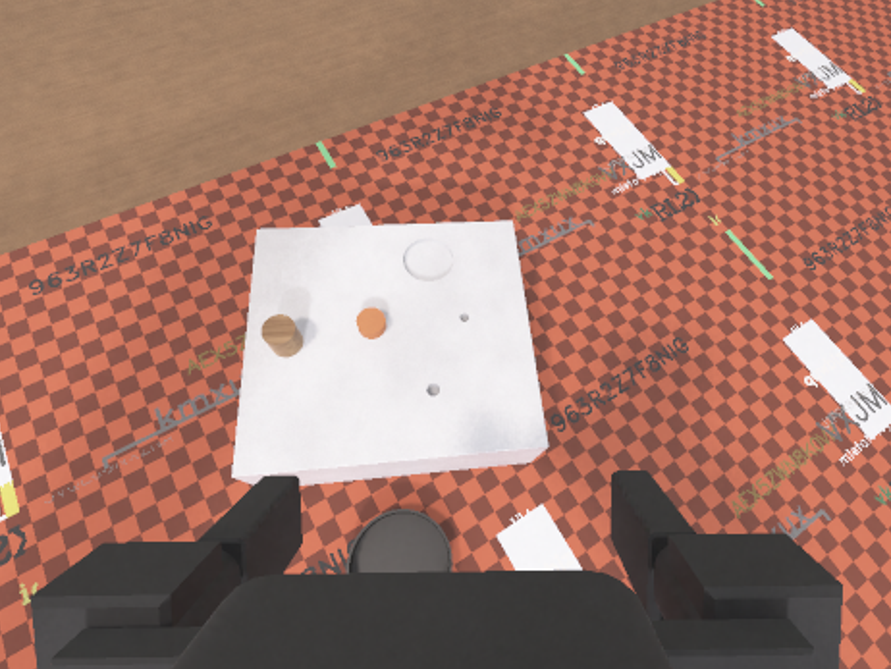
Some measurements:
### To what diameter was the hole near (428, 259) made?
1.2 inches

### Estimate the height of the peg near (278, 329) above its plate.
0.7 inches

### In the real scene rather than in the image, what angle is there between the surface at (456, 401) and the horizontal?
0°

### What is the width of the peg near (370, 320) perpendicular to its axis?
0.6 inches

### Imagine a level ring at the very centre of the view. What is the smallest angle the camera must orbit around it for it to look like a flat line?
68°

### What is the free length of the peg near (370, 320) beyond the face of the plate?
0.3 inches

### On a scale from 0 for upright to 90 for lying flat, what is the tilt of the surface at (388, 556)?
90°

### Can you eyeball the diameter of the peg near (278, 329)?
0.7 inches

